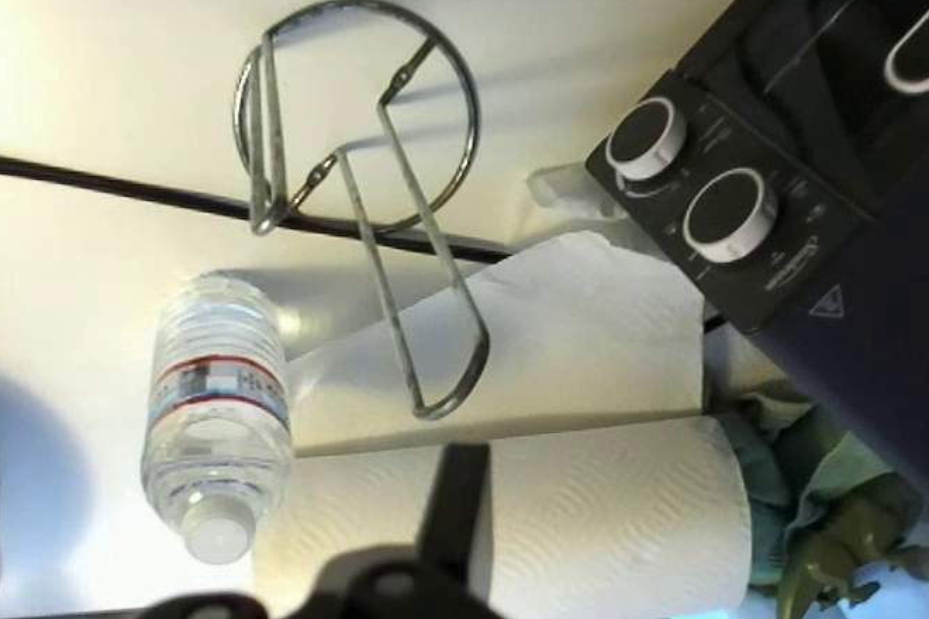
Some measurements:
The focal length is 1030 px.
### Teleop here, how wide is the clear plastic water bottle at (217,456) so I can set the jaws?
6.2 cm

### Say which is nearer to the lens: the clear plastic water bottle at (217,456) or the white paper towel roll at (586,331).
the clear plastic water bottle

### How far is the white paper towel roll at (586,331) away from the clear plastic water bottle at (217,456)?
26.4 cm

